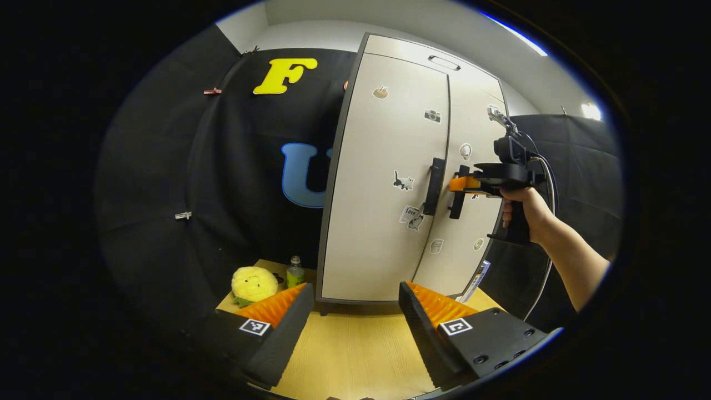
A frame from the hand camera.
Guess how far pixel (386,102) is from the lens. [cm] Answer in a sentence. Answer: It's about 35.1 centimeters away.
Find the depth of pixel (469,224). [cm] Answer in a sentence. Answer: It's roughly 43.5 centimeters from the lens.
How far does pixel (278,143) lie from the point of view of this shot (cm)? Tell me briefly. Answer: Maybe 69.9 centimeters.
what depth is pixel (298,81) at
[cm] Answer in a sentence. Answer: Pixel (298,81) sits about 64.2 centimeters away.
